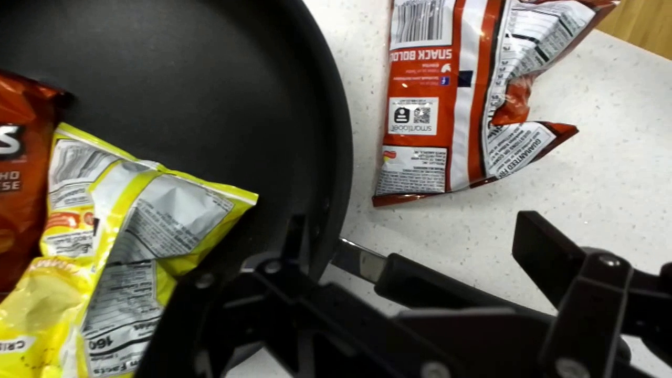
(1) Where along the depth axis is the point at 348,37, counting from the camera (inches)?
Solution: Roughly 10.3 inches
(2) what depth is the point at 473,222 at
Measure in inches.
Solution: Roughly 11.6 inches
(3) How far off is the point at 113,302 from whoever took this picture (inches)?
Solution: Roughly 8.3 inches
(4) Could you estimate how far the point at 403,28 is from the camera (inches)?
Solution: Roughly 9.5 inches
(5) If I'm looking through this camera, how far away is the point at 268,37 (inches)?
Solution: Roughly 9.6 inches
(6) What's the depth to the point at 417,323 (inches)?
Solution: Roughly 3.5 inches
